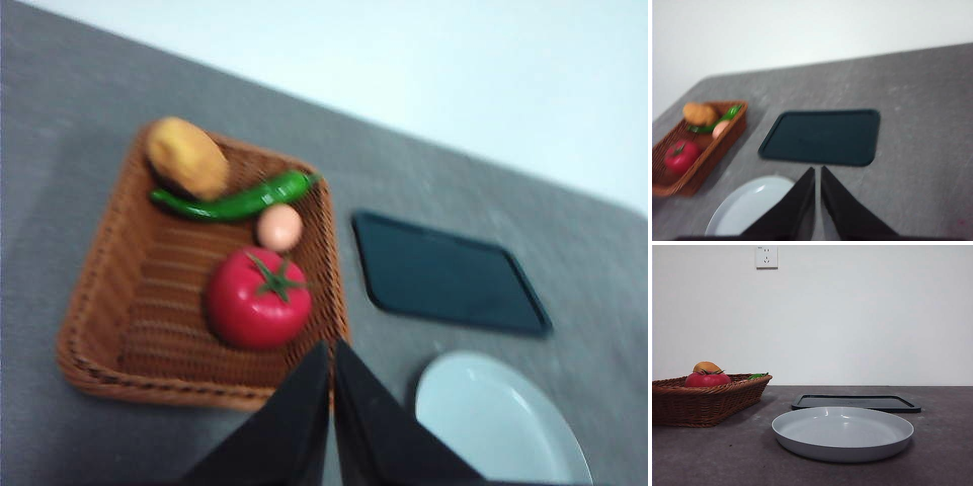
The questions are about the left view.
Input: The orange-tan potato @ (187, 156) — depth? Tell me briefly.
Output: 0.398 m or so.
Input: The green chilli @ (238, 201) — depth? Tell me briefly.
Output: 0.460 m or so.
Input: The egg @ (279, 228) — depth? Tell me briefly.
Output: 0.443 m or so.
Input: Pixel (607, 420) — depth? Tell me briefly.
Output: 0.527 m or so.
Input: Pixel (66, 49) — depth? Tell me briefly.
Output: 0.577 m or so.
Input: Pixel (304, 148) — depth? Tell me briefly.
Output: 0.653 m or so.
